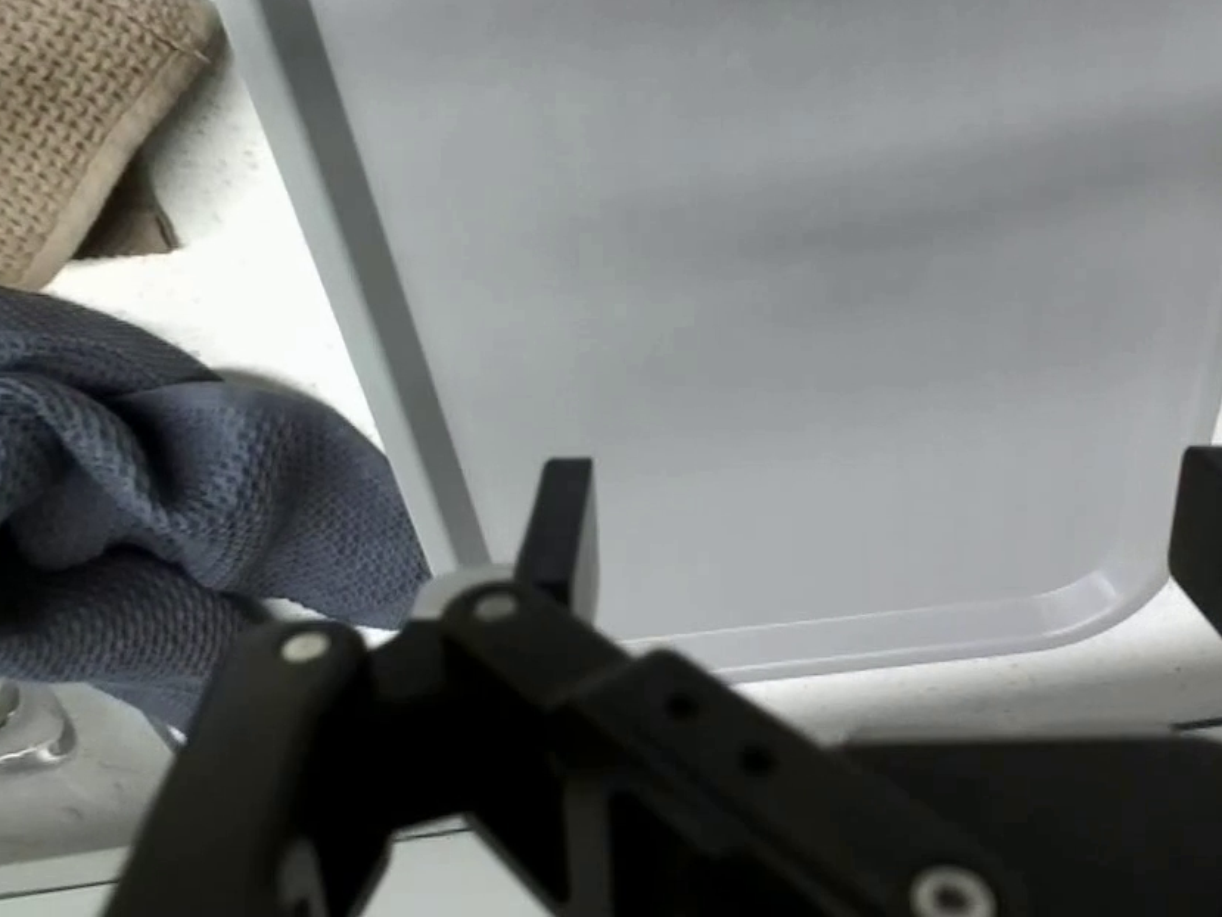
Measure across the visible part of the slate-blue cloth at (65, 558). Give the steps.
Physical size: about 12.6 cm
Endpoints: (16, 680), (155, 336)
Size in the image = sqrt((155 - 16)^2 + (680 - 336)^2) = 371 px
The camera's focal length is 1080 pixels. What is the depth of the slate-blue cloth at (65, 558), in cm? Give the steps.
Distance = focal length * physical size / size in the image = 1080 * 12.6 / 371 = 36.7 cm
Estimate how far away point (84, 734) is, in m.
0.503
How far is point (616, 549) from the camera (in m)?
0.443
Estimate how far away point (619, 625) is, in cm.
47.4
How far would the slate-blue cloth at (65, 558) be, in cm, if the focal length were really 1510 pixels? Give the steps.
Distance = focal length * physical size / size in the image = 1510 * 12.6 / 371 = 51.3 cm
